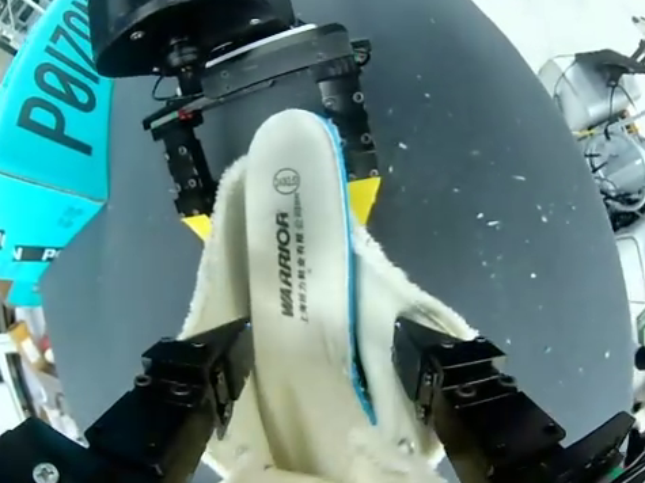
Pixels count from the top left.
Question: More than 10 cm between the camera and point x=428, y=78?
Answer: Yes

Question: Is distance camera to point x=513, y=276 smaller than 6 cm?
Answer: No

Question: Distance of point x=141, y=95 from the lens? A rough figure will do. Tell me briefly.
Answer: It's roughly 24 cm from the lens.

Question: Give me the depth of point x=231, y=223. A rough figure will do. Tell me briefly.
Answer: About 14 cm from the camera.

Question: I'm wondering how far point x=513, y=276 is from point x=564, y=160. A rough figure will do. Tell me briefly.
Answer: Estimated: 9 cm.

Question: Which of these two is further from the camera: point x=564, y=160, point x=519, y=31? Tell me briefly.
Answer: Point x=519, y=31 is more distant.

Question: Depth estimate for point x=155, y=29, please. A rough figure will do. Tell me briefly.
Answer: 7 cm, roughly.

